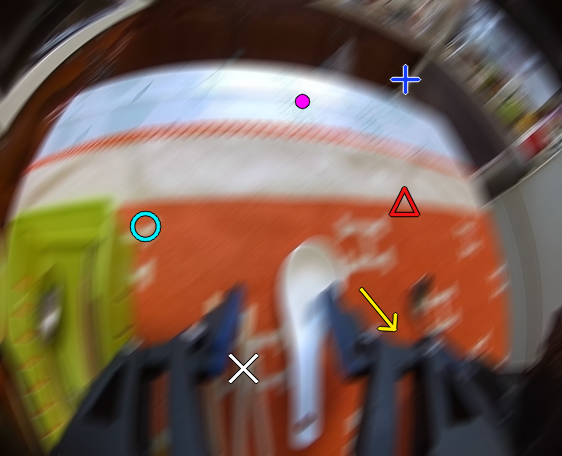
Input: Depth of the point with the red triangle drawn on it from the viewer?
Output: 18.1cm
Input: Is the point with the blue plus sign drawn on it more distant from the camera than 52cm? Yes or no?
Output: yes
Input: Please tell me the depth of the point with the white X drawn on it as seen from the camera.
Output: 11.1cm
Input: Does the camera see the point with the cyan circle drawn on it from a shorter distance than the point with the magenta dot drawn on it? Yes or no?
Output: yes
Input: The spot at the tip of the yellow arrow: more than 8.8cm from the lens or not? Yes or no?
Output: yes
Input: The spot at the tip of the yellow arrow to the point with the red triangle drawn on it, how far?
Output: 11.9cm
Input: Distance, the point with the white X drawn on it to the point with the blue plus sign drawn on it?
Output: 120.6cm
